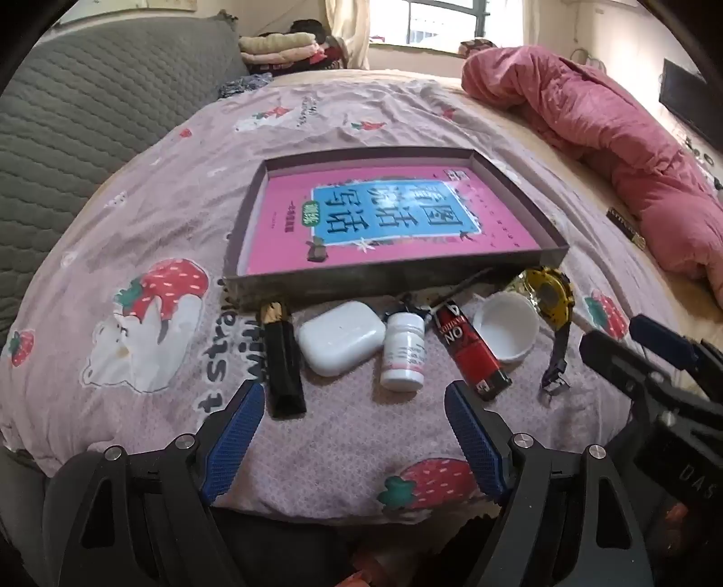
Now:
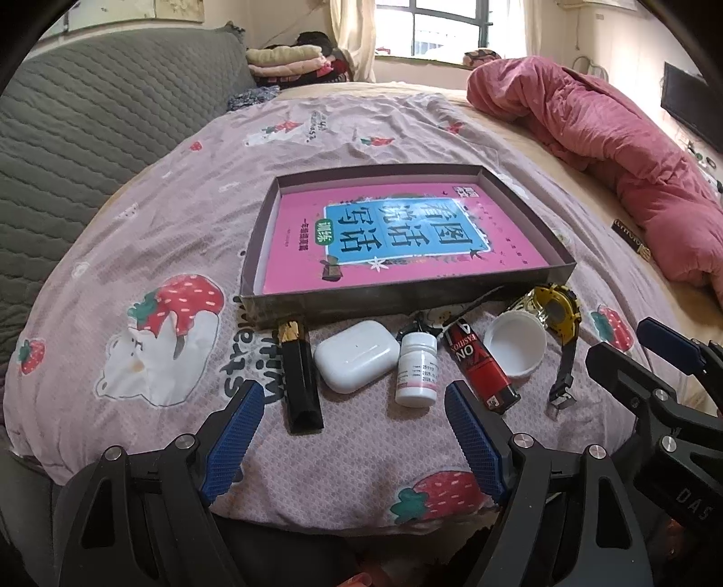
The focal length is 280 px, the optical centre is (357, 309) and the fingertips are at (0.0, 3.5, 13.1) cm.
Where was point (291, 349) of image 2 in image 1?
[274, 331]
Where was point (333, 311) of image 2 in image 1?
[317, 292]
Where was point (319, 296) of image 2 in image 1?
[304, 277]
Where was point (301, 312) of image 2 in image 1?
[284, 293]
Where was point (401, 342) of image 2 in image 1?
[387, 323]
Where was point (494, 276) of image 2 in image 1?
[483, 257]
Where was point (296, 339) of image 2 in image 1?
[278, 321]
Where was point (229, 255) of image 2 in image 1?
[215, 239]
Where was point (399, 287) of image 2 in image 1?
[386, 267]
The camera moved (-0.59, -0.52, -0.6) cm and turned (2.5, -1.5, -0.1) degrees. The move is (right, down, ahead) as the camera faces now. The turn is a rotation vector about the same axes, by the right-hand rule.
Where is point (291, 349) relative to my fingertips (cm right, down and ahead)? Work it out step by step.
Same point in image 1: (274, 331)
Lens distortion: too large to triangulate
Estimated depth ≈ 18.7 cm
Right of the camera ≈ -4.5 cm
Down from the camera ≈ 2.8 cm
Offset = (right, down, depth) − fingertips = (-4.5, 2.8, 18.7) − (0.0, 3.5, 13.1) = (-4.5, -0.7, 5.6) cm
Between the fingers? no
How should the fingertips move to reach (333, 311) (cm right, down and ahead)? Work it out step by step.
Same point in image 1: (317, 292)
Lens distortion: small
With the camera's turn undone = (317, 292) rotated by (-2.5, 1.5, 0.1) degrees = (325, 304)
Parallax in x = 325 − 333 = -8 px, too small to triangulate
Estimated depth ≈ 21.2 cm
Right of the camera = (x − centre x) × depth / focal length = (333 − 357) × 21.2 / 280 = -1.8 cm
Down from the camera = (y − centre y) × depth / focal length = (311 − 309) × 21.2 / 280 = 0.2 cm
Offset = (right, down, depth) − fingertips = (-1.8, 0.2, 21.2) − (0.0, 3.5, 13.1) = (-1.8, -3.3, 8.1) cm
Between the fingers? no
